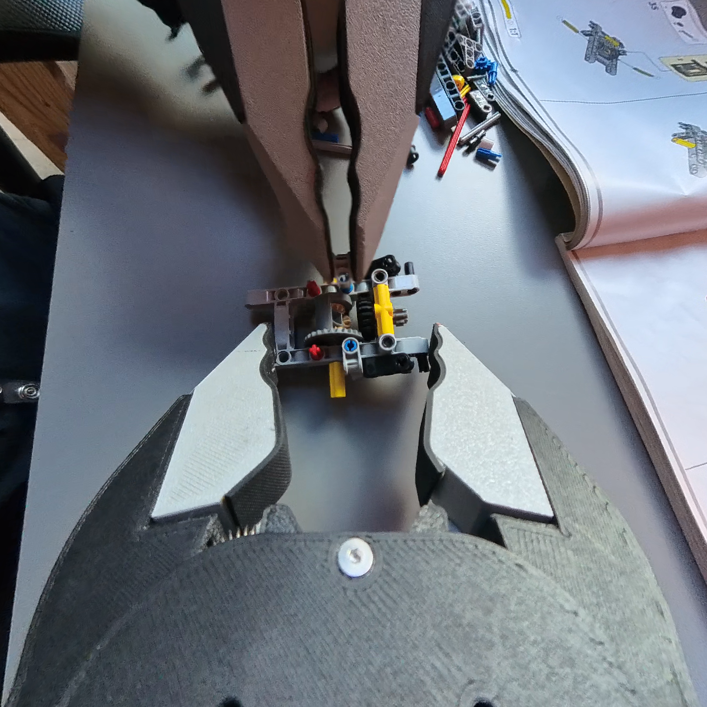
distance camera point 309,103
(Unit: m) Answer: 0.103 m or so.
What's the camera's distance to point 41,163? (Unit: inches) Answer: I'd say 36.0 in.
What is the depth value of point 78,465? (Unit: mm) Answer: Approximately 133 mm.
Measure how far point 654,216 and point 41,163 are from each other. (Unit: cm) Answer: 144.7 cm or so.
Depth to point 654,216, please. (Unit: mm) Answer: Somewhere near 166 mm.
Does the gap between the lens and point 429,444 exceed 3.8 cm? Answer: Yes.
